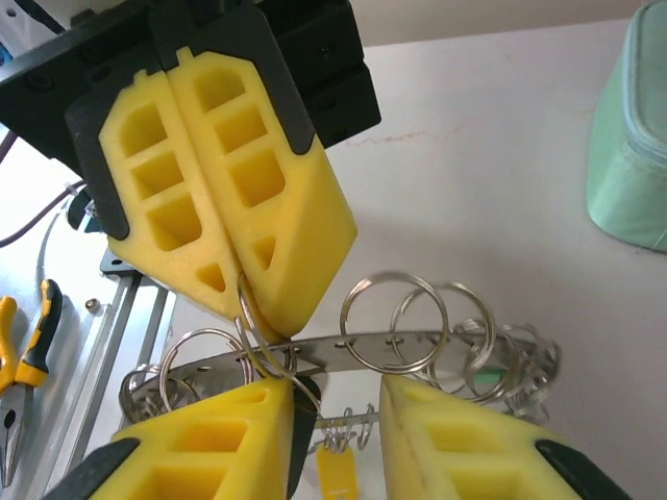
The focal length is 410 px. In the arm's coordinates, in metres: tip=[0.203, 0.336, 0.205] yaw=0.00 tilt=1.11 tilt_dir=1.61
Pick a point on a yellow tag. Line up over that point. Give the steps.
Yellow tag: at (334, 475)
Where the gripper would land: (364, 494)
Error right in the image ≈ -0.017 m
Error up in the image ≈ 0.010 m
Image right, in the arm's axes = (cos(yaw), sin(yaw)) = (cos(0.00), sin(0.00)) = (1.000, 0.000)
Image up, in the arm's axes = (-sin(yaw), cos(yaw)) = (0.000, 1.000)
Move = error right · image right + error up · image up = -0.017 · (1.000, 0.000) + 0.010 · (0.000, 1.000) = (-0.017, 0.010) m
New position = tip + move = (0.203, 0.336) + (-0.017, 0.010) = (0.186, 0.346) m
Distance to move = √((-0.017)² + 0.010²) = 0.01972 m
Already lined up (within 0.02 m)? 0.01972 < 0.02, so yes
